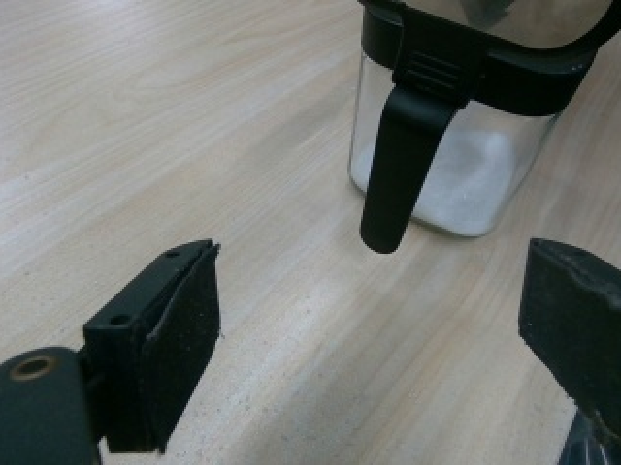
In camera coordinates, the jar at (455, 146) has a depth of 0.147m.
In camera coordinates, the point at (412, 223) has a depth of 0.187m.
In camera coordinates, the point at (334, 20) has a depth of 0.305m.
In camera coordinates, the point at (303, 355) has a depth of 0.148m.
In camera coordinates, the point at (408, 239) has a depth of 0.181m.
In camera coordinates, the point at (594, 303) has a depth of 0.073m.
